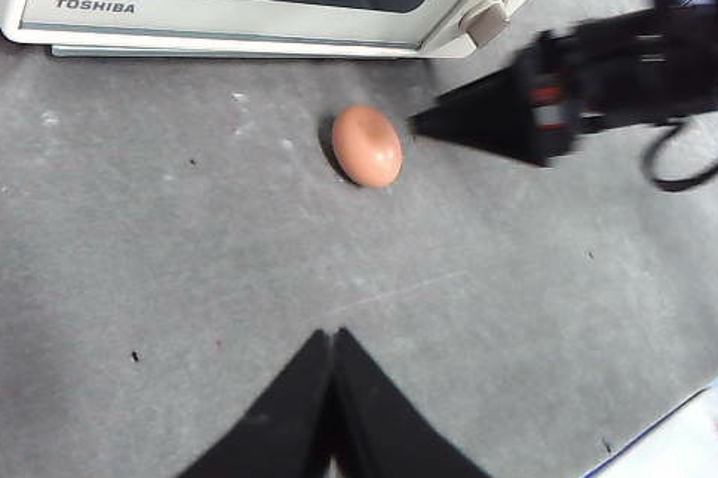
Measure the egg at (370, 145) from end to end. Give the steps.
True span ≈ 4.8 cm
Endpoints: (333, 145), (399, 145)
Span in the image = 399 - 333 = 66 px
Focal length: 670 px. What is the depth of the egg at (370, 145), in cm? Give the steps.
Distance = focal length × true span / span in the image = 670 × 4.8 / 66 = 48.7 cm
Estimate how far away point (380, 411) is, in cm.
8.7
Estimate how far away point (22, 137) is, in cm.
35.1
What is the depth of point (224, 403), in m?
0.333
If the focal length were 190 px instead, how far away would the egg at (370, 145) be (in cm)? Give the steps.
Distance = focal length × true span / span in the image = 190 × 4.8 / 66 = 13.8 cm
